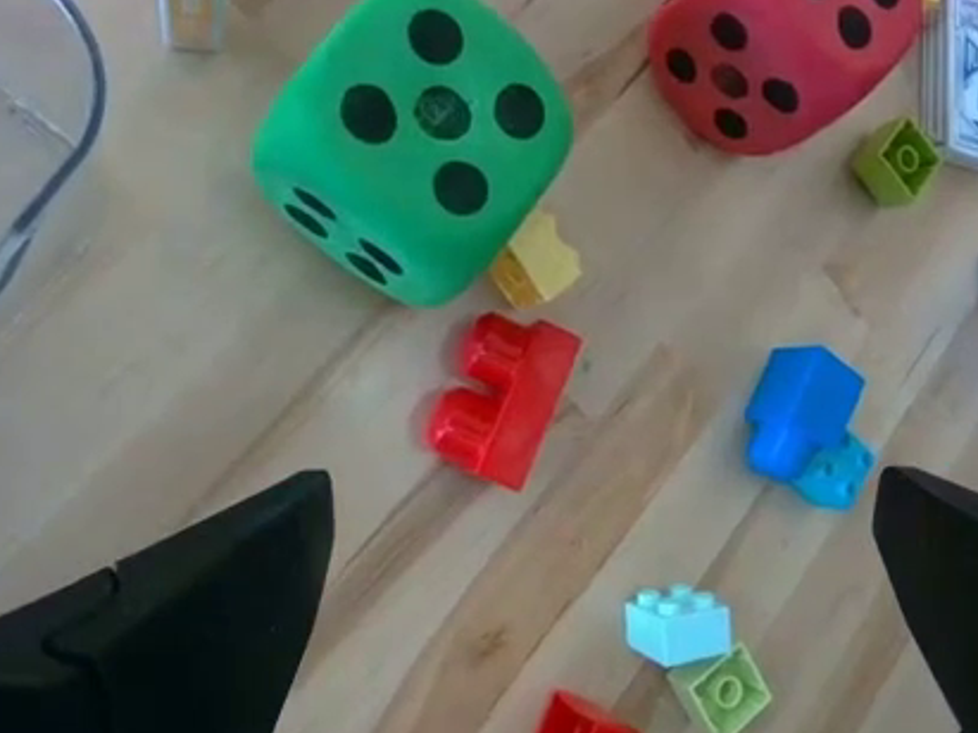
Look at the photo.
[request] A hand reaching in from which edge of the photo is less likely to knock the blue brick near column 674, row 619, left or right?
[reply] left
[request] If this photo were rotated 180 degrees, would the small green brick near column 722, row 691 end up left of centre?
[reply] yes
[request] To blur out the small green brick near column 722, row 691 for privacy, which half of the image can stay sharp, right or left?
[reply] left
[request] Is the sign of range_to(the green die near column 417, row 129) minus range_to(the small green brick near column 722, row 691) negative or positive?
[reply] negative
[request] For an observer way out past the small green brick near column 722, row 691 and the green die near column 417, row 129, facing the camera, which would be the background object, the small green brick near column 722, row 691 or the green die near column 417, row 129?
[reply] the green die
[request] Which side edge, right or left, could the blue brick near column 674, row 619 reach only after the longer sideways trip?
[reply] left
